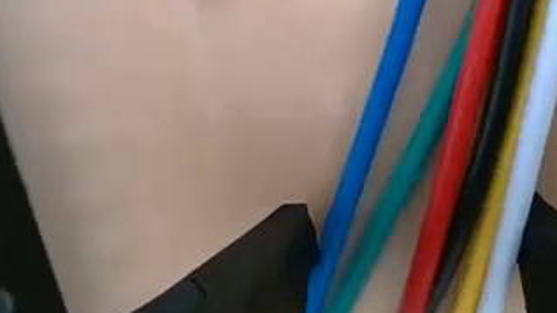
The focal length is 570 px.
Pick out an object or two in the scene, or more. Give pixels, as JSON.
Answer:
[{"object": "wires", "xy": [468, 78]}]

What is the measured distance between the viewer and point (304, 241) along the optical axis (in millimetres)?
97

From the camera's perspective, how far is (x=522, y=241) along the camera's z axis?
9.5 centimetres

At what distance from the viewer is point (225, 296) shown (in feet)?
0.233

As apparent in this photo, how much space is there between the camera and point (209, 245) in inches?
4.65

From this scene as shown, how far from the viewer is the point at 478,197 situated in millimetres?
93

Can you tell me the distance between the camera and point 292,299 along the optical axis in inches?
3.48

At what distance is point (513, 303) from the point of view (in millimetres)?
99

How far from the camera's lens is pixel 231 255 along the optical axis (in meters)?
0.083
